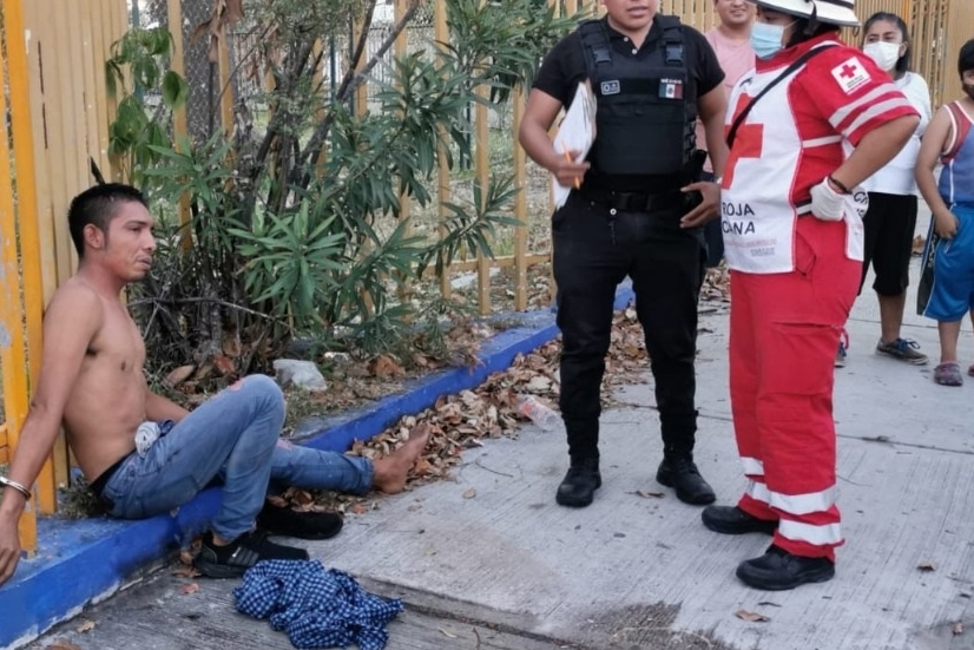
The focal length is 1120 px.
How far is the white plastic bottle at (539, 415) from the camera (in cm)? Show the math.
Opposite edges: (519, 397), (560, 427)
Actual span ~ 22.8 cm
Span in the image = sqrt((560 - 519)**2 + (427 - 397)**2) = 51 px
Depth = focal length * actual span / span in the image = 1120 * 22.8 / 51 = 500.7 cm
